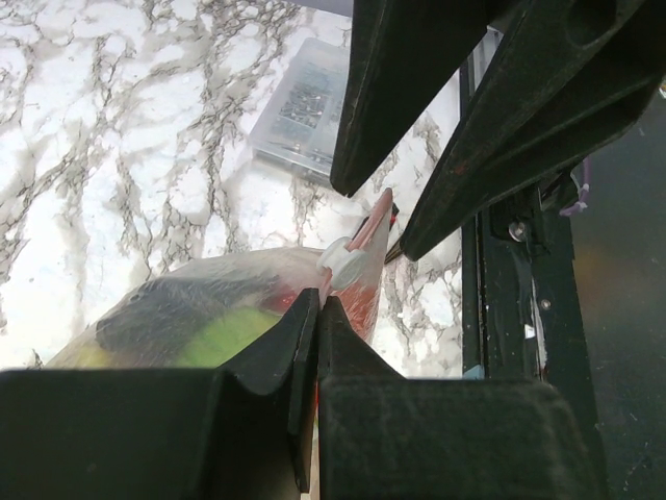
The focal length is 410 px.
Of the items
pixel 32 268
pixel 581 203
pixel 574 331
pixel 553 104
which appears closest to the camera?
pixel 553 104

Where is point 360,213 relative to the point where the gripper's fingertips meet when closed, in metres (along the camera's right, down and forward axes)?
(0.037, -0.070, 0.351)

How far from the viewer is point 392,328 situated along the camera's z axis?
0.444 m

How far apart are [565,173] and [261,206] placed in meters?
0.413

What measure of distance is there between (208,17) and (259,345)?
658mm

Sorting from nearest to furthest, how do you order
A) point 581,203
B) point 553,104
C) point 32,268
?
1. point 553,104
2. point 32,268
3. point 581,203

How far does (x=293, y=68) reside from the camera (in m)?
0.580

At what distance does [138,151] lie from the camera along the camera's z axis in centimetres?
48.5

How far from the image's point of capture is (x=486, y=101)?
3.68 inches

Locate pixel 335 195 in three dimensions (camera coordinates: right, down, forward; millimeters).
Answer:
(0, -74, 505)

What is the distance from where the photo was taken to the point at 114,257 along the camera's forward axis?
1.395 ft

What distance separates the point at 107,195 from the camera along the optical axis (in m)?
0.454

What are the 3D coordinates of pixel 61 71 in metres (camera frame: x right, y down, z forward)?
(-0.352, -0.236, 0.517)

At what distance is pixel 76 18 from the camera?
0.560 m

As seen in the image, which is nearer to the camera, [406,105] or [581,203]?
[406,105]

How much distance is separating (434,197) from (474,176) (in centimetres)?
1.2

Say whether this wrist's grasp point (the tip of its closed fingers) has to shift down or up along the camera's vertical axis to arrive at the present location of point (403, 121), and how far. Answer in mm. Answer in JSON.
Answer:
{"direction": "up", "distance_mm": 65}

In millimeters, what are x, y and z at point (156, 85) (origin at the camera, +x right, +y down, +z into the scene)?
(-236, -222, 532)

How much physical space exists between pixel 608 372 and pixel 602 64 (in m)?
0.471

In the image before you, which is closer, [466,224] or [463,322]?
[463,322]

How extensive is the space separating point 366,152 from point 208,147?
0.415m

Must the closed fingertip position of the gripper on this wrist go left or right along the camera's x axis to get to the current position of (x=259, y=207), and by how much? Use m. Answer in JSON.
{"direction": "left", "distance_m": 0.083}

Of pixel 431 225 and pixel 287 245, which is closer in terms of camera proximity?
pixel 431 225

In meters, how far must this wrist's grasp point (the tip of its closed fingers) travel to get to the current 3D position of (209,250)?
0.326

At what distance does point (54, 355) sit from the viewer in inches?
14.81

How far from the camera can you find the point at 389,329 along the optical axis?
0.442 m

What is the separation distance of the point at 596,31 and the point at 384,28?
0.168ft
